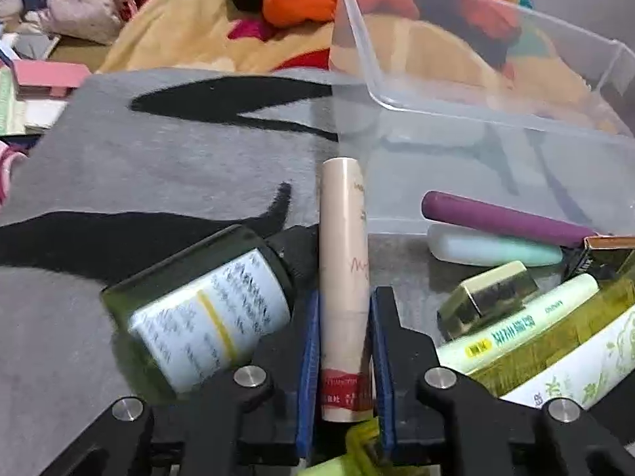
[request] If the wrist rolled 180 degrees so the camera is upside down, would the dark green bottle @ (203, 307) show up to the right or left of the beige tube?
[1] right
[2] left
[reply] 1
[request] If a vertical line swept across the image from left to right, which would it hit last: the beige tube or the dark green bottle @ (203, 307)?
[1] the beige tube
[2] the dark green bottle
[reply] 1
